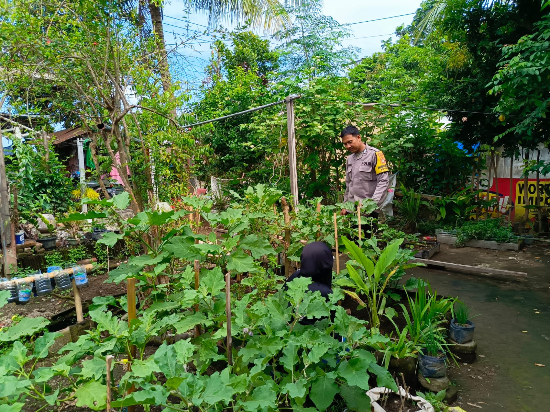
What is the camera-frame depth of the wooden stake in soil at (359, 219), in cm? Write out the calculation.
Edges: (359, 203), (359, 240)
Physical span parallel to the image plane: about 33.6 cm
Span in pixels = 240 - 203 = 37 px
Focal length: about 360 px
Depth = focal length * physical span / span in pixels = 360 * 33.6 / 37 = 326.9 cm
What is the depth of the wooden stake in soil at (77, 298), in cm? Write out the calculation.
Edges: (74, 278), (80, 323)
Physical span parallel to the image plane: about 39.1 cm
Span in pixels = sqrt((80 - 74)^2 + (323 - 278)^2) = 45 px
Depth = focal length * physical span / span in pixels = 360 * 39.1 / 45 = 312.8 cm
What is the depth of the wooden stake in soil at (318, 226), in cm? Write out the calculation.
Edges: (318, 202), (318, 237)
Physical span parallel to the image plane: about 33.5 cm
Span in pixels = 237 - 202 = 35 px
Depth = focal length * physical span / span in pixels = 360 * 33.5 / 35 = 344.6 cm
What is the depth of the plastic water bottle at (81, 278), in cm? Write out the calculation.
Edges: (77, 265), (83, 287)
Physical span parallel to the image plane: about 29.0 cm
Span in pixels = sqrt((83 - 77)^2 + (287 - 265)^2) = 23 px
Depth = focal length * physical span / span in pixels = 360 * 29.0 / 23 = 453.9 cm
